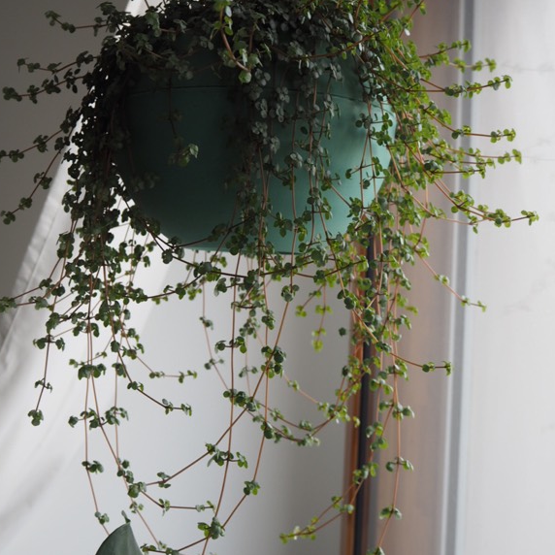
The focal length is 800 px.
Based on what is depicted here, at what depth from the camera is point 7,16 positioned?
1994 mm

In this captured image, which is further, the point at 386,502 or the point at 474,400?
the point at 386,502

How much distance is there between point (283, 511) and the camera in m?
1.93

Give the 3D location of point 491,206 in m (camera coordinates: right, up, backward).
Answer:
(0.31, 0.10, -1.16)

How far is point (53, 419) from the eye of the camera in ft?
4.72

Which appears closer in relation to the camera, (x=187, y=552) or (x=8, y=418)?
(x=8, y=418)

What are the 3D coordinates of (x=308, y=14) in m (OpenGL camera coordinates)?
(0.03, 0.25, -0.75)

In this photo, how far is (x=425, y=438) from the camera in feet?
4.49

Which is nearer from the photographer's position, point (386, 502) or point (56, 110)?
point (386, 502)

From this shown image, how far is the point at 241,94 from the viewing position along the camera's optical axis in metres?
0.75

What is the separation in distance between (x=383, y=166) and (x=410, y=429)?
690 mm

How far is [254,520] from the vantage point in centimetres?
191

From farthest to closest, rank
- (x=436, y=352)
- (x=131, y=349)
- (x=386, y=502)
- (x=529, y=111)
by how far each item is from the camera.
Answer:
1. (x=386, y=502)
2. (x=436, y=352)
3. (x=529, y=111)
4. (x=131, y=349)

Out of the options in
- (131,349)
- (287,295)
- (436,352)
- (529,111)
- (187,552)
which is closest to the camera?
(287,295)

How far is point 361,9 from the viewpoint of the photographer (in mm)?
826

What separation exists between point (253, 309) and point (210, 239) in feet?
0.44

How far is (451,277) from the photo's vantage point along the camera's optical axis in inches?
51.6

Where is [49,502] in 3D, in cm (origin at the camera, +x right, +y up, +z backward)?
(-52, -52, -186)

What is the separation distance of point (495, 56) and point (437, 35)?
0.85 ft

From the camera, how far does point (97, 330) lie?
2.73 feet

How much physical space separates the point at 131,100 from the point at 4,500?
0.97m

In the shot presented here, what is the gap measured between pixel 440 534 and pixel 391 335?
0.54 meters

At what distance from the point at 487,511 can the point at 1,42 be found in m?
1.60
